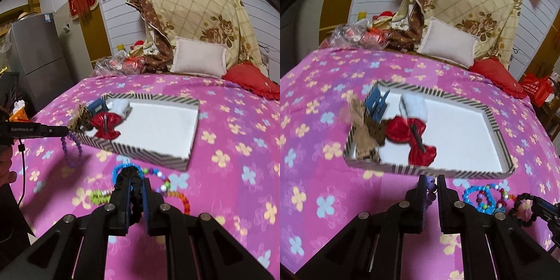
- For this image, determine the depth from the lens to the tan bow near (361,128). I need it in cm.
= 19.1
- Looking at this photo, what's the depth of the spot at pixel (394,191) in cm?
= 19.6
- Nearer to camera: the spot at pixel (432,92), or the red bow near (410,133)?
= red bow near (410,133)
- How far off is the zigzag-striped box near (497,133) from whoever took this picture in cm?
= 30.8
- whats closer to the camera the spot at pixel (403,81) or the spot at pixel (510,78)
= spot at pixel (403,81)
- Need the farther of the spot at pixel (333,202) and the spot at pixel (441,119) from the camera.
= spot at pixel (441,119)
